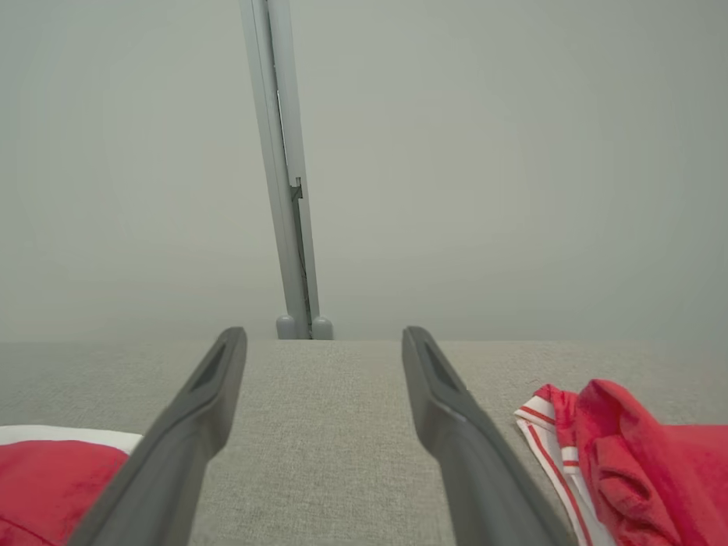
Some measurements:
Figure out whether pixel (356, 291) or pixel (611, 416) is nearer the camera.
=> Pixel (611, 416).
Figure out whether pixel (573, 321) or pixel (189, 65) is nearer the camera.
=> Pixel (189, 65).
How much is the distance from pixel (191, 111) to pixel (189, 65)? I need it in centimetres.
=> Roughly 6.8 centimetres.
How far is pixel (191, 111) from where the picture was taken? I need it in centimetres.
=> Roughly 63.6 centimetres.
